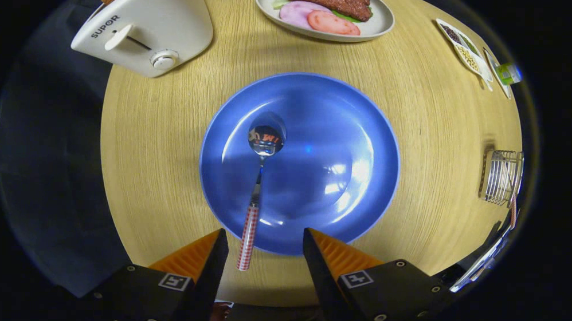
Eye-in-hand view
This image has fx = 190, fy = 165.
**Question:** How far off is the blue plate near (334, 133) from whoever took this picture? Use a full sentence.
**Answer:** From where the picture was taken, the blue plate near (334, 133) is about 7.7 in away.

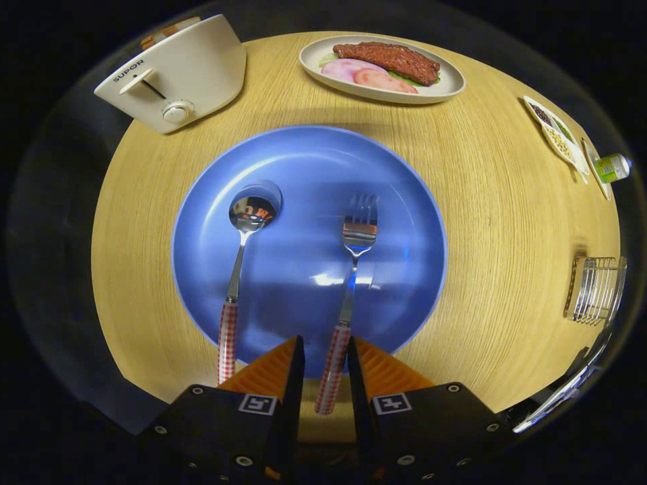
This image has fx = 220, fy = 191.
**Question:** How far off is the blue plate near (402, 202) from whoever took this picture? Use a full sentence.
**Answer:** From where the picture was taken, the blue plate near (402, 202) is about 6.3 in away.

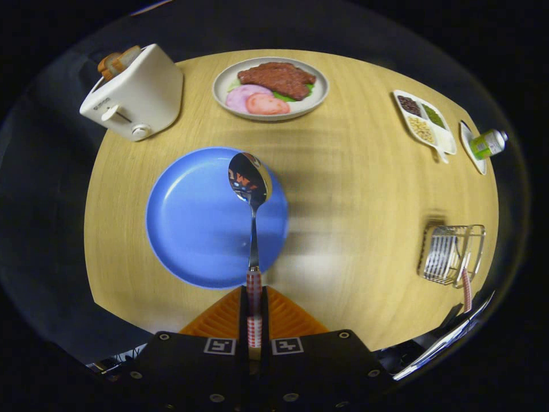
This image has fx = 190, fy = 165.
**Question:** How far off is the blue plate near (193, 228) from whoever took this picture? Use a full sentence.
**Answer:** From where the picture was taken, the blue plate near (193, 228) is about 9.9 in away.

